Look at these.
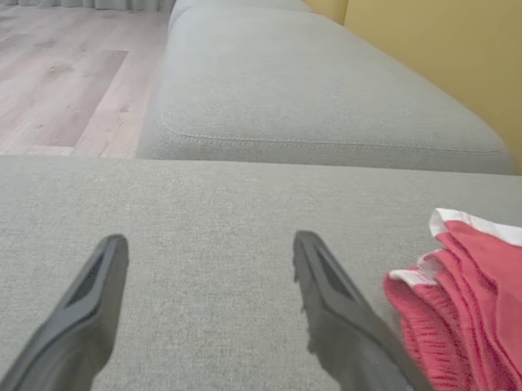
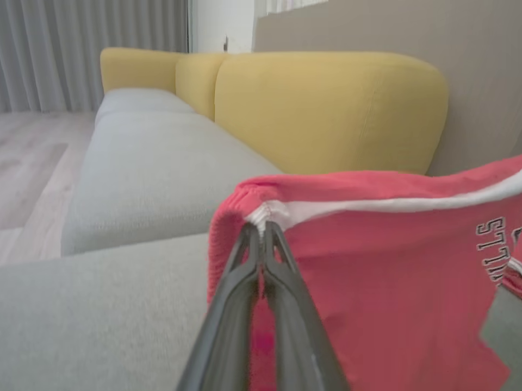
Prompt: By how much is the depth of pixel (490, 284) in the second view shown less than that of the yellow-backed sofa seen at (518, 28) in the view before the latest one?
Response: 0.530 m.

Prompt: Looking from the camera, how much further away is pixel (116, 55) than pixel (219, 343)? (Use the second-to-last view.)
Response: About 1.944 m.

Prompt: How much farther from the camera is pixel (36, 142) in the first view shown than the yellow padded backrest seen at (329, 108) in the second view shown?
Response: 0.544 m.

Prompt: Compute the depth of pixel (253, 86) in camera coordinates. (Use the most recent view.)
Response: About 1.061 m.

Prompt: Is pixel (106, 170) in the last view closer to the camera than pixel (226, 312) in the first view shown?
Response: Nope.

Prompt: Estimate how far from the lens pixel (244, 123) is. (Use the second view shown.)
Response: About 1.164 m.

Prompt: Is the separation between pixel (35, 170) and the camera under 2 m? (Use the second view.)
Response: Yep.

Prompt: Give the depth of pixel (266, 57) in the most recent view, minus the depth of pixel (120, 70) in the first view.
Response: -0.874 m.

